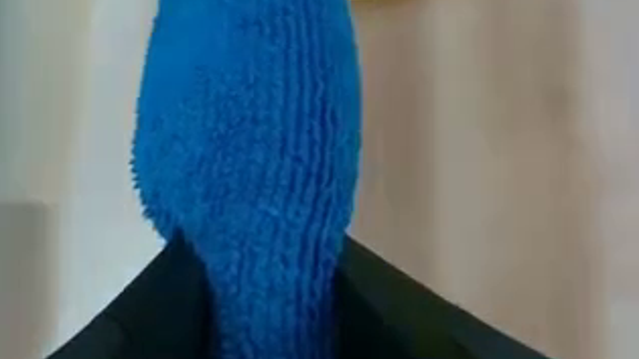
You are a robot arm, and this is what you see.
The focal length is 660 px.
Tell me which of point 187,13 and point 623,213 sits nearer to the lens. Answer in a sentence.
That would be point 187,13.
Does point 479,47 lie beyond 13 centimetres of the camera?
yes
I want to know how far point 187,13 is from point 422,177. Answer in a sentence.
My estimate is 12.7 centimetres.
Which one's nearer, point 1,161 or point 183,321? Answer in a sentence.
Point 183,321 is closer to the camera.
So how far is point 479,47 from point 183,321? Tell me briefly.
Somewhere around 17.9 centimetres.
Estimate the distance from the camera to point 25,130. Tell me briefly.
Estimated at 23.0 centimetres.
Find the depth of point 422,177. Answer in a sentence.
I'd estimate 22.1 centimetres.
